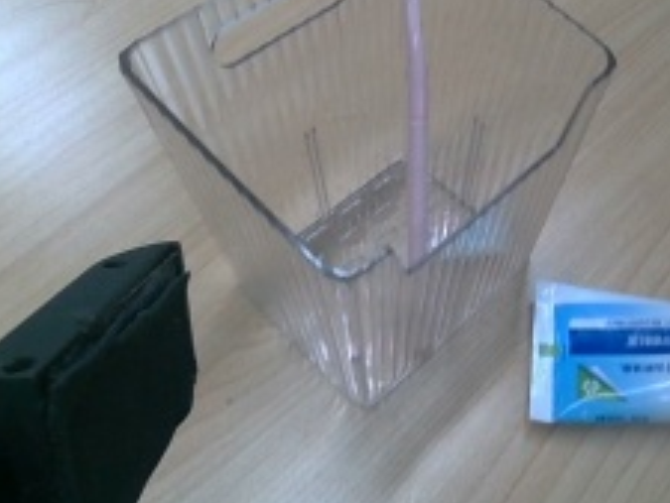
What distance is the spot at pixel (120, 462) from the camera at? Answer in centimetres.
7.8 cm
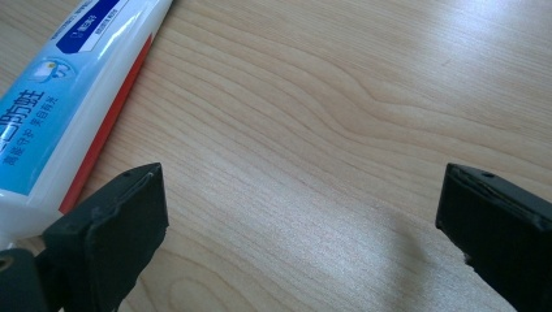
What distance is the spot at pixel (268, 190) from the camera at? Answer in centimetres.
12.2 cm
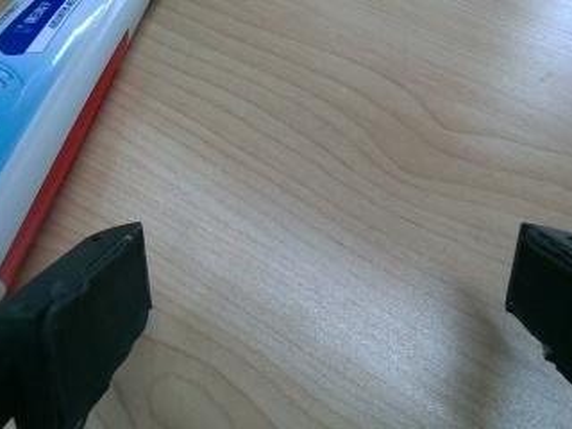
What distance is the spot at pixel (301, 245) from the camera at? Answer in centimetres.
11.9 cm
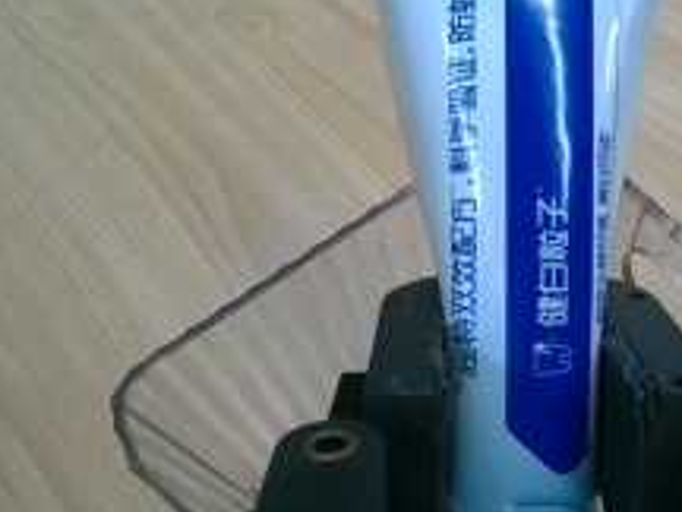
What distance is the spot at pixel (367, 437) from the camera at? Answer in centimetres.
7.2 cm
